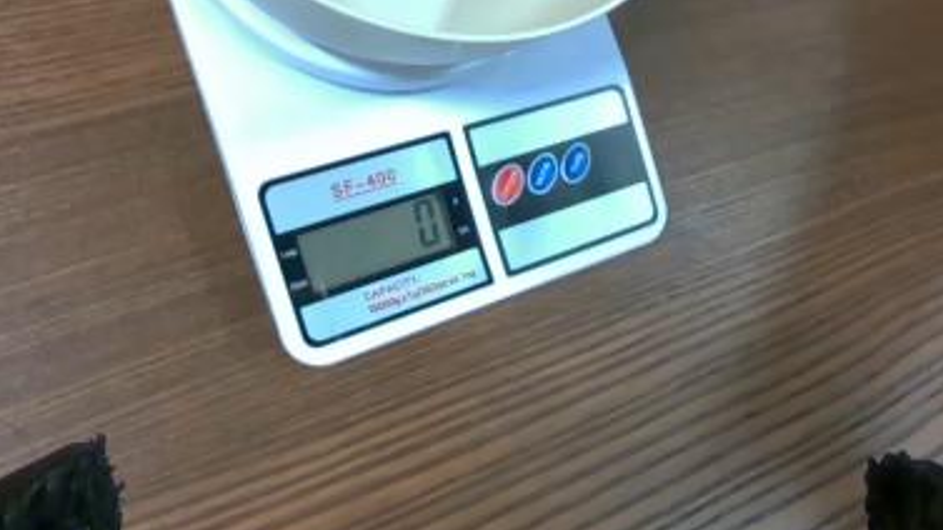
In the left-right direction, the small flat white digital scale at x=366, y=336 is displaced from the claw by 48 mm to the left.
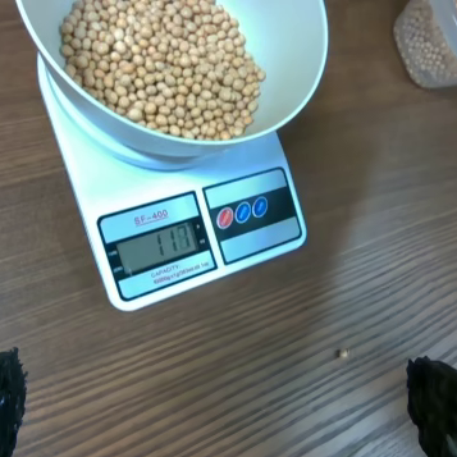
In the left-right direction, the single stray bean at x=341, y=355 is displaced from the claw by 89 mm to the right.
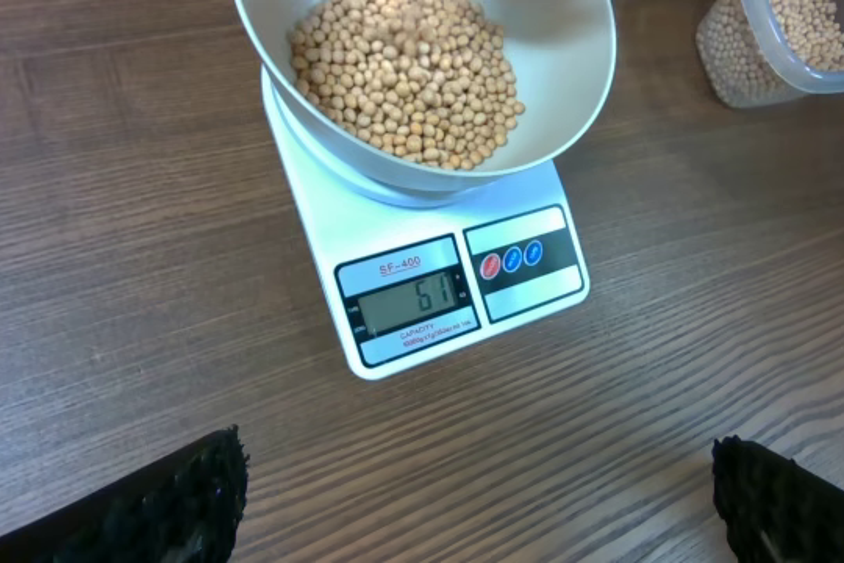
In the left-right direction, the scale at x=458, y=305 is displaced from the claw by 19 mm to the left.
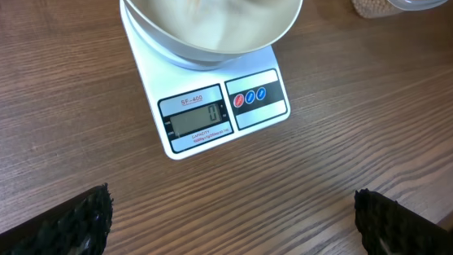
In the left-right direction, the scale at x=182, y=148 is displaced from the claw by 57 mm to the left.
